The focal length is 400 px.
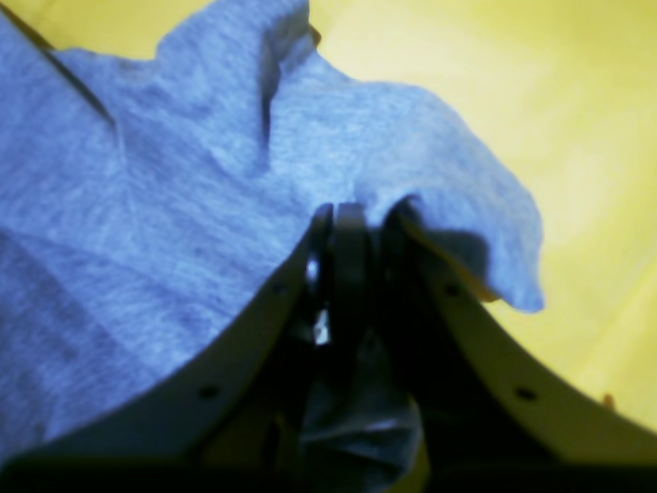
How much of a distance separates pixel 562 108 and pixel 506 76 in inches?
1.09

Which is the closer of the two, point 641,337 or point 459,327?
point 459,327

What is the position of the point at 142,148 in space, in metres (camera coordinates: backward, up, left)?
(-0.148, 0.035, 0.066)

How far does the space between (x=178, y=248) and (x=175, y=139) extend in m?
0.04

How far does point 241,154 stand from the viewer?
0.474 ft

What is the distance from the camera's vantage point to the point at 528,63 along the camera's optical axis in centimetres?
15.5

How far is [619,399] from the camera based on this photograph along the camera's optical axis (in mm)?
165

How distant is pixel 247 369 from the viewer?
0.06 meters

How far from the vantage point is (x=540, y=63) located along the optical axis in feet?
0.51

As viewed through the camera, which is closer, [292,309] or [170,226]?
[292,309]

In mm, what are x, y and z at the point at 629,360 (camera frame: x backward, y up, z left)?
(-164, -51, -133)

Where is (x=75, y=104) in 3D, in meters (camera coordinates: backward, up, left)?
(-0.150, 0.051, 0.091)

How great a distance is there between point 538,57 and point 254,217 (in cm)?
13.1

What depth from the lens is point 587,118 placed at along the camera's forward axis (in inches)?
6.18

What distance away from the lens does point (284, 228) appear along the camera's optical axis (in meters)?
0.15

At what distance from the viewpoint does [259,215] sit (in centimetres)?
14.6

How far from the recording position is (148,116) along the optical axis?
0.15m

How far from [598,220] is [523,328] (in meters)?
0.06

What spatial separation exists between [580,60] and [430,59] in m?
0.06

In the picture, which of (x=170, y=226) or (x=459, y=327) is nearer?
(x=459, y=327)

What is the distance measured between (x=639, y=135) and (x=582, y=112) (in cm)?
2.8
